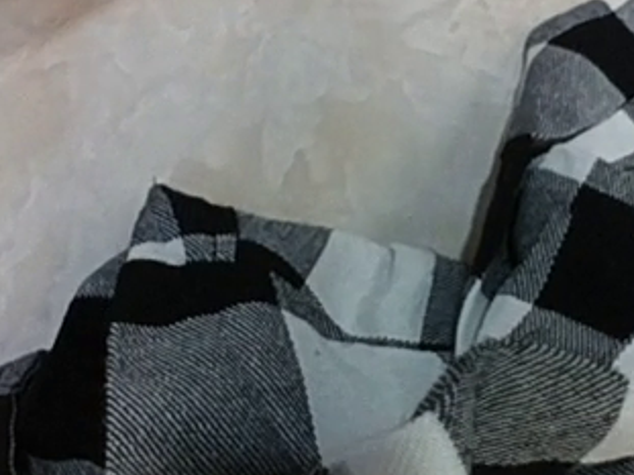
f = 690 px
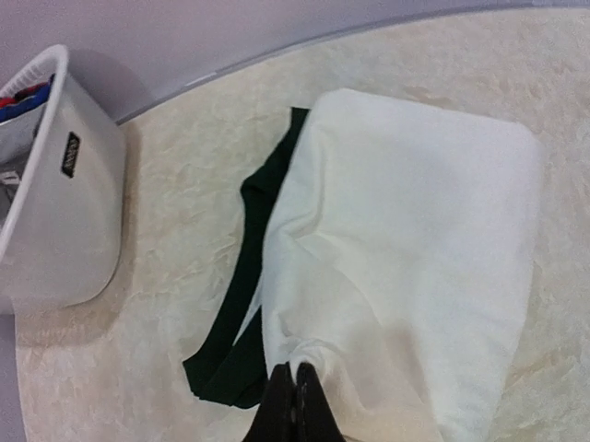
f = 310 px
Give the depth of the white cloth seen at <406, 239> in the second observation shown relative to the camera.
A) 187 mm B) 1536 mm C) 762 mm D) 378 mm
A)

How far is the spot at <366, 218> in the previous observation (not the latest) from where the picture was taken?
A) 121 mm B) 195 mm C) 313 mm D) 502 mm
B)

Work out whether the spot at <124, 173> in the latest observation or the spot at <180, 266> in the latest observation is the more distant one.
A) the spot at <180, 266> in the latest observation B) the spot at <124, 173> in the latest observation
B)

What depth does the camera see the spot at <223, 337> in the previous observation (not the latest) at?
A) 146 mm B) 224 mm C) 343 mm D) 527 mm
A)

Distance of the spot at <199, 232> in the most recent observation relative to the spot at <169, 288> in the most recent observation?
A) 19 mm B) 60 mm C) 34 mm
B)

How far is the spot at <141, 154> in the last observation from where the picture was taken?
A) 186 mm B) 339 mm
B)

